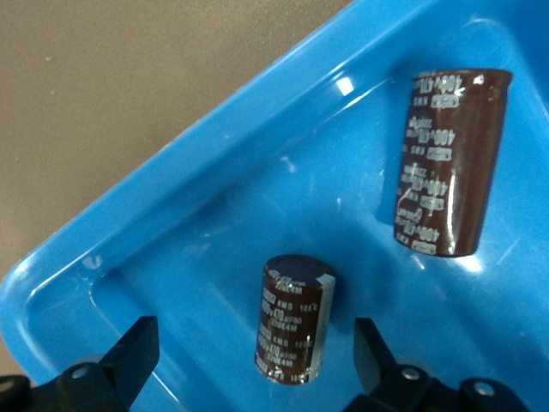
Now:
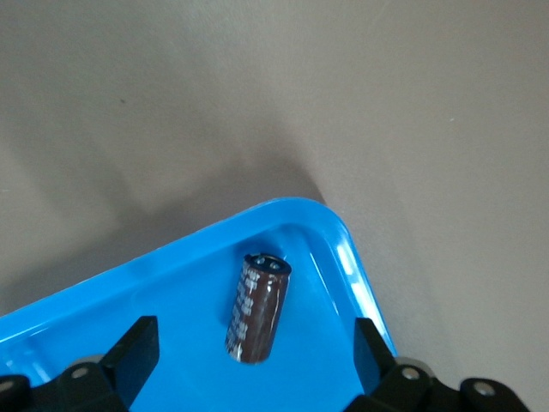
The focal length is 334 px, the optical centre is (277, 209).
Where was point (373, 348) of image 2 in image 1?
on the gripper
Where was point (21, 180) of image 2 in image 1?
[66, 36]
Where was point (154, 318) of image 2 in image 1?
on the gripper
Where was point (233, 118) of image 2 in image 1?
out of view
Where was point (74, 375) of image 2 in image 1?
on the gripper
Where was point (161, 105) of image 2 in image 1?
out of view
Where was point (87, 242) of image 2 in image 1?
[166, 115]
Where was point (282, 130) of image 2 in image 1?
out of view
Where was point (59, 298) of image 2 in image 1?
[137, 175]
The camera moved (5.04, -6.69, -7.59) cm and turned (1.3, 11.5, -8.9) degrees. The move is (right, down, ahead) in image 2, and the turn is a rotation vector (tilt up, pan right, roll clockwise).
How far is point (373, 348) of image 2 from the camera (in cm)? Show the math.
Same point in image 1: it moves with the camera, so can't triangulate
Depth by eye ~ 12.0 cm
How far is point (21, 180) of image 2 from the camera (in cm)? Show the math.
Same point in image 1: (66, 36)
Lens distortion: small
With the camera's turn undone = (66, 36) rotated by (-1.3, -11.5, 8.9) degrees = (-3, -21)
Disparity in y = -21 - 180 = -201 px
Pixels from centre = -21 - 209 = -230 px
Depth = (focal length * move down - pixels from centre * move ahead) / disparity = (334 * (-6.69) - (-230) * (-7.59)) / (-201) = (-2234.46 - 1745.7) / (-201) = -3980.16 / (-201) = 19.8 cm
